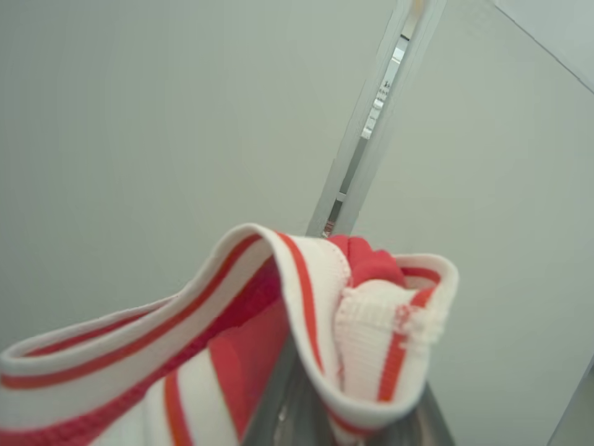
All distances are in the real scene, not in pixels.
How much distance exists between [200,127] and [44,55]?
213 millimetres

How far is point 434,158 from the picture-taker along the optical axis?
21.95 inches

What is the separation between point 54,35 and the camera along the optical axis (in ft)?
1.38

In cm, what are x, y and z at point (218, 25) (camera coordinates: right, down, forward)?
(-11.6, -29.5, 46.0)

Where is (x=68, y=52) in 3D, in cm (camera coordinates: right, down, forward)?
(-30.7, -23.0, 43.0)

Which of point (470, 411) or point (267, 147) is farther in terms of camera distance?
point (470, 411)

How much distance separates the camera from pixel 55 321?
1.623 feet

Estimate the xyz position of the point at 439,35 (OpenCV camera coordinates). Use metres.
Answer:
(0.259, -0.345, 0.516)

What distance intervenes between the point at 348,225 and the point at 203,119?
0.30m

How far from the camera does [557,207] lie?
0.63 metres

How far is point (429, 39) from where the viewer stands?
0.52m

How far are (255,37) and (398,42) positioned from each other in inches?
9.90

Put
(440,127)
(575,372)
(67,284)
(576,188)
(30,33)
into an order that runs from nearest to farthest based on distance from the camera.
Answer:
(30,33) → (67,284) → (440,127) → (576,188) → (575,372)

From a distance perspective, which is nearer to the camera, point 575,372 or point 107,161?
point 107,161

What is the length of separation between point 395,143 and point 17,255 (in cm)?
61.9

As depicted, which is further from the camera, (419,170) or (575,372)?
(575,372)

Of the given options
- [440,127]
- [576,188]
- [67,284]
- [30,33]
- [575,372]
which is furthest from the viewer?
[575,372]

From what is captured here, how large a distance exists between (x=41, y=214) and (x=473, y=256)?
77.0 cm

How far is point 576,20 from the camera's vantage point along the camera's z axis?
21.77 inches

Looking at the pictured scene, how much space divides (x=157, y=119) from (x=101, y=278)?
258 millimetres

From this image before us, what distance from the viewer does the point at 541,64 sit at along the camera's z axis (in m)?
0.56

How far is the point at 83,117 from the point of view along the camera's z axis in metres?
0.45

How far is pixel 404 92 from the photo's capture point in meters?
0.53
